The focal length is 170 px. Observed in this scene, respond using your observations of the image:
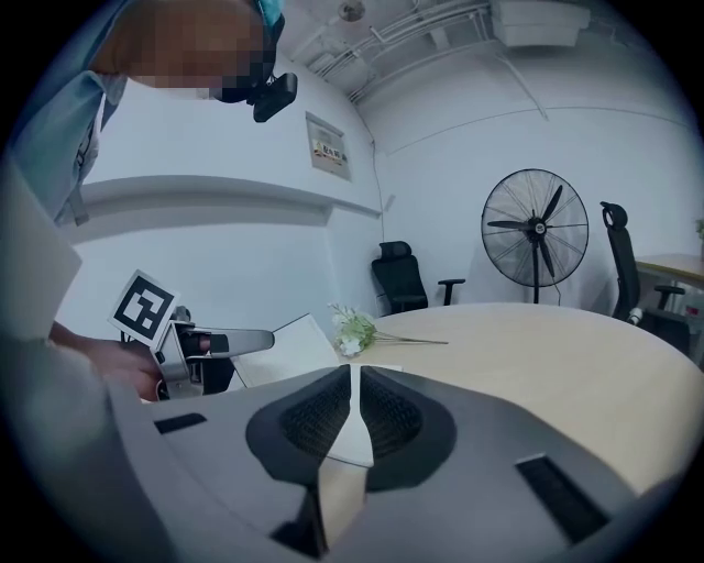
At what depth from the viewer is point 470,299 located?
1.414 metres

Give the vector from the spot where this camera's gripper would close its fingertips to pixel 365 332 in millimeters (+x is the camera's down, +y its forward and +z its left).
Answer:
(91, 342, -34)

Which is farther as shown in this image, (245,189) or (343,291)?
(343,291)

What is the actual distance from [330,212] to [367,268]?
580 millimetres

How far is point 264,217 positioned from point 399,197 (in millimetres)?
1349

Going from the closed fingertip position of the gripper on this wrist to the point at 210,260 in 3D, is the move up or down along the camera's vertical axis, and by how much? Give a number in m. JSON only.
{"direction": "up", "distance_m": 0.153}

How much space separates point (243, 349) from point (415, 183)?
6.118 ft

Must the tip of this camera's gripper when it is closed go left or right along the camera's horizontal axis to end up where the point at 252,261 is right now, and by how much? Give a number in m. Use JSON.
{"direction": "left", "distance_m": 0.553}

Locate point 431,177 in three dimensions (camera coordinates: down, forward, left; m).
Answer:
(-1.020, 1.390, -0.743)

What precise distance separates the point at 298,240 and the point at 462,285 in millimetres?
1493

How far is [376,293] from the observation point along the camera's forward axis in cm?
156.4

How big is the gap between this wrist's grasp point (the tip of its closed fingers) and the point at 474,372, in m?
0.316

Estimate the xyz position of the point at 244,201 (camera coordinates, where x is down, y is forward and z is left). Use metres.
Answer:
(-0.442, 0.768, 0.620)

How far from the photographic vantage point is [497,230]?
0.942 metres

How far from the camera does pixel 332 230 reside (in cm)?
122.6

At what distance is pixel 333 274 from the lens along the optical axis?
128.0cm

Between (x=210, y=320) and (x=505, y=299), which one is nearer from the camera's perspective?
(x=210, y=320)

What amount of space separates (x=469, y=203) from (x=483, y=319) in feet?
4.237

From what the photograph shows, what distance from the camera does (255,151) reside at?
65.8 centimetres

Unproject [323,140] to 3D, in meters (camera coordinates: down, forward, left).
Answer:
(-1.173, 1.118, 0.268)

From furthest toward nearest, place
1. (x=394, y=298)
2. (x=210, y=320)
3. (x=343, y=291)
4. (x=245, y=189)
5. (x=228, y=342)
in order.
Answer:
(x=343, y=291), (x=394, y=298), (x=245, y=189), (x=210, y=320), (x=228, y=342)

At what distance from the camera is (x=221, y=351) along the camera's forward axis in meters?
0.140

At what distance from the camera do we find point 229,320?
0.685 metres

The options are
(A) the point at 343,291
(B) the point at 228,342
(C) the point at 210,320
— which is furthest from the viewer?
(A) the point at 343,291

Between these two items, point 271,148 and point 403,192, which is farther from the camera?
point 403,192

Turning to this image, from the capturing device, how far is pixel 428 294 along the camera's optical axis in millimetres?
1643

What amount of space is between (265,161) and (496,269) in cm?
190.4
